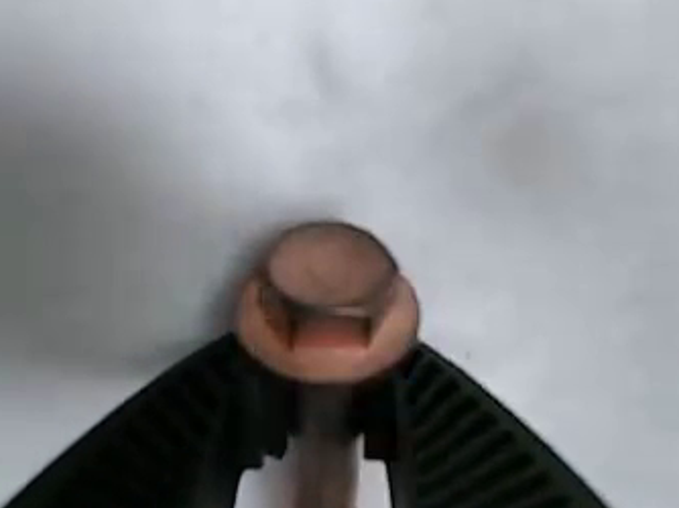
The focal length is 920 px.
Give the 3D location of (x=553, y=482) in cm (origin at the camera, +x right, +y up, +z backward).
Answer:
(2.2, -2.4, -9.7)

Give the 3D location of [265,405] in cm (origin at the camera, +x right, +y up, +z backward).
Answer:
(-0.9, -1.9, -11.4)

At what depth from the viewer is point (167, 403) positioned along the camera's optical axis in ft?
0.36

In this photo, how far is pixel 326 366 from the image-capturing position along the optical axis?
10.9cm

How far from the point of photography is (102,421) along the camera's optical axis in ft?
0.35

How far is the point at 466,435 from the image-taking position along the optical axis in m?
0.10

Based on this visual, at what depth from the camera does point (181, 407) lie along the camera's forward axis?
10.9 centimetres

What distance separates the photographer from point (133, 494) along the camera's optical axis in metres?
0.10

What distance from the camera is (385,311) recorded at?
10.9 cm

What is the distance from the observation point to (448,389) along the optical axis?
0.365 feet

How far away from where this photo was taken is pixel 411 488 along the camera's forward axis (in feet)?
0.32
